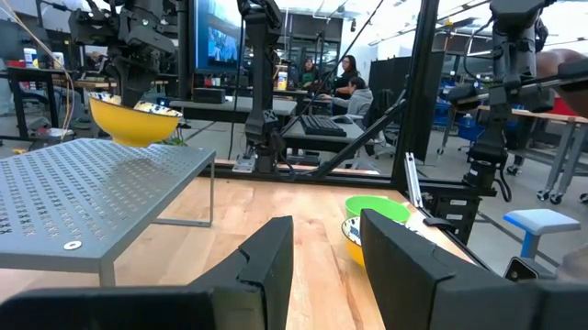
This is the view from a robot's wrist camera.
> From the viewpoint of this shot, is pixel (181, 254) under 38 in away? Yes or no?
yes
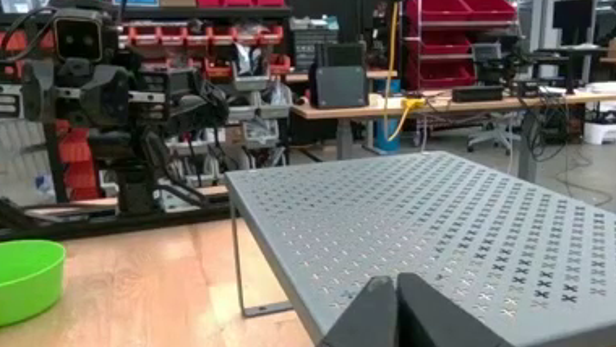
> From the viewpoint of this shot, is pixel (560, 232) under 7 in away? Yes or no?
no
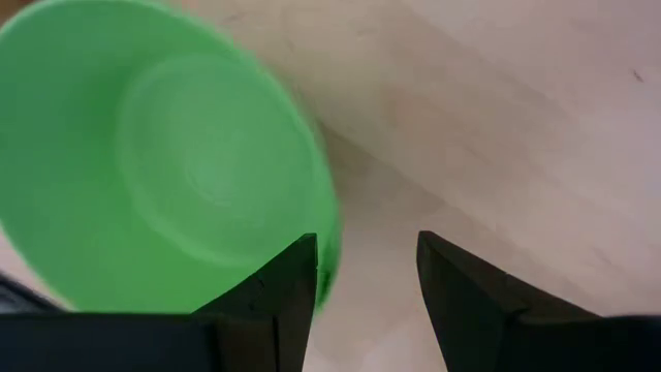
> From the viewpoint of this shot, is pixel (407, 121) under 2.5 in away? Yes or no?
no
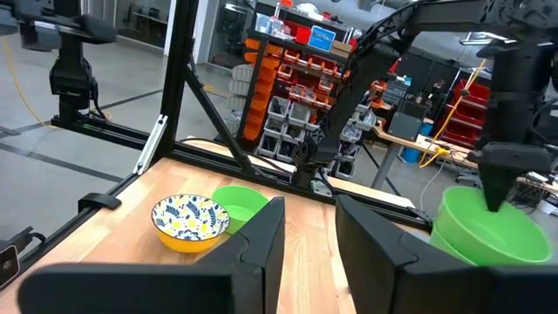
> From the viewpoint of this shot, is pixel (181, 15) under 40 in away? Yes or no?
yes
